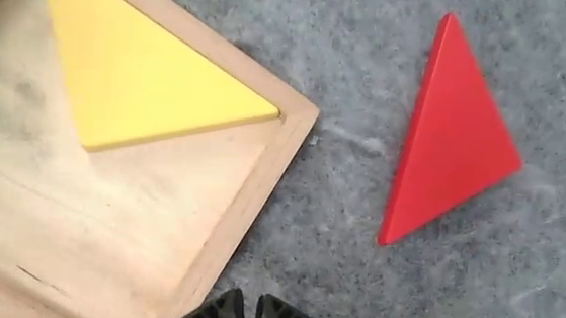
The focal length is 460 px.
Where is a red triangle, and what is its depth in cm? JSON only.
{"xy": [450, 142], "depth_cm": 18.2}
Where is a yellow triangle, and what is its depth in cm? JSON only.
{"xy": [141, 76], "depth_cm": 16.1}
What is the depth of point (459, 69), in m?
0.183
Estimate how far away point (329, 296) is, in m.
0.180
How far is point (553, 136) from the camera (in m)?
0.201
